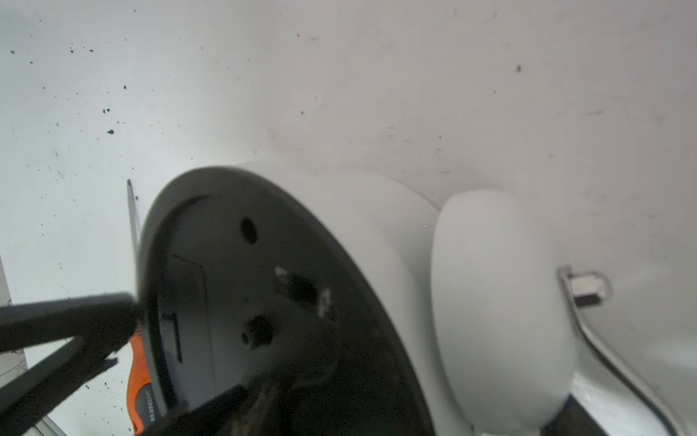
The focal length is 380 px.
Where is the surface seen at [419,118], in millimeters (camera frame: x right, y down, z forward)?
(22, -28, 110)

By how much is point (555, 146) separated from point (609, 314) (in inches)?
1.66

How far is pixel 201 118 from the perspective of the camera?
18.3 centimetres

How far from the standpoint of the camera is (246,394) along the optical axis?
0.330 feet

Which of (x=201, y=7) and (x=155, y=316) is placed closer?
(x=155, y=316)

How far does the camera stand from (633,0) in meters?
0.070

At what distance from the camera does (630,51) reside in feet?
0.238

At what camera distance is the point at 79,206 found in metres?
0.308

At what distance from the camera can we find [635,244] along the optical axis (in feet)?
0.266

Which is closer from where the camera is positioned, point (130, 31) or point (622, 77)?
point (622, 77)

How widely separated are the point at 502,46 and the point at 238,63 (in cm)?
10.9

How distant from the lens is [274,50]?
0.143 m

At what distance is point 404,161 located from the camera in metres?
0.117

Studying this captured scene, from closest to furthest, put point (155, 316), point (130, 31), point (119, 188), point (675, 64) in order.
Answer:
point (675, 64) < point (155, 316) < point (130, 31) < point (119, 188)

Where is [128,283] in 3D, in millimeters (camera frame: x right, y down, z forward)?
(-143, 39, 281)

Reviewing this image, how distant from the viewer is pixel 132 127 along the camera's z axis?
0.229m

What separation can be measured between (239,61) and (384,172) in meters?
0.079

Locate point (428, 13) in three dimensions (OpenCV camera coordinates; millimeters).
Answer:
(23, -54, 100)

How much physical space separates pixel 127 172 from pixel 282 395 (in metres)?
0.196

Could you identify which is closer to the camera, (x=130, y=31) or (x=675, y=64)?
(x=675, y=64)

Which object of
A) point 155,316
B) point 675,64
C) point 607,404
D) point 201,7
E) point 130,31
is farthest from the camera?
point 130,31

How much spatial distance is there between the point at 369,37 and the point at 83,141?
24.1cm

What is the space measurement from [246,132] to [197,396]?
0.092 meters
